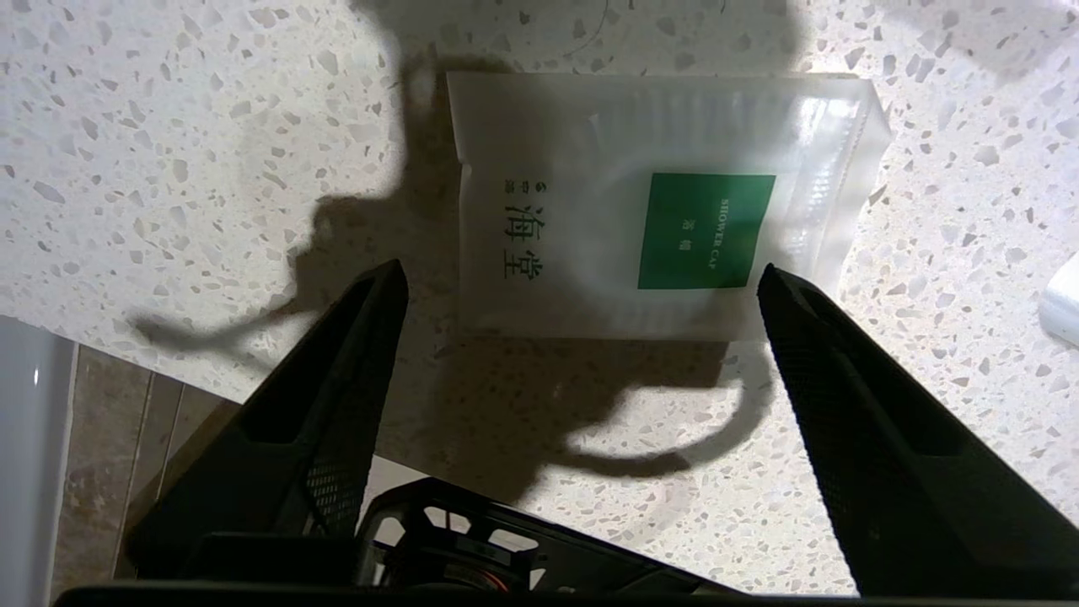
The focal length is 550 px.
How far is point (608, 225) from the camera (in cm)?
13.4
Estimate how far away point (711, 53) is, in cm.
12.1
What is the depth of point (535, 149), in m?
0.129
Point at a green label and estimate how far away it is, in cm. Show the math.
Pixel: (705, 207)
Endpoints: (645, 230), (758, 233)
Apparent size = sqrt((758 - 645)^2 + (233 - 230)^2) = 113 px
True size: about 2.8 cm
Distance = focal length * true size / apparent size = 550 * 2.8 / 113 = 13.6 cm
